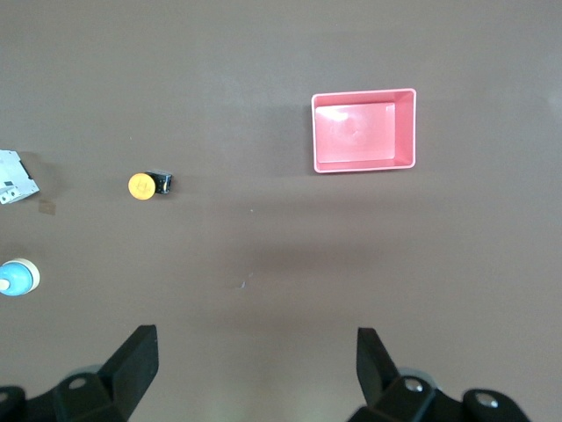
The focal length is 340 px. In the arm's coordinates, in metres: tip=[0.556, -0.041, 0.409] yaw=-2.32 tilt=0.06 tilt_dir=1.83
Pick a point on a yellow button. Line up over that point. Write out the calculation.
Yellow button: pixel (141, 184)
Spot straight below the gripper: (282, 206)
Error right in the image ~ -0.203 m
Error up in the image ~ 0.046 m
Image right, in the arm's axes = (cos(yaw), sin(yaw)) = (cos(-2.32), sin(-2.32)) = (-0.681, -0.732)
Image up, in the arm's axes = (-sin(yaw), cos(yaw)) = (0.732, -0.681)
Move = error right * image right + error up * image up = -0.203 * (-0.681, -0.732) + 0.046 * (0.732, -0.681) = (0.172, 0.117) m
Target = tip + move = (0.556, -0.041) + (0.172, 0.117) = (0.728, 0.076) m
Distance to move = sqrt(0.172**2 + 0.117**2) = 0.208 m
Lined up before the move (within 0.02 m)? 0.208 >= 0.02, so no
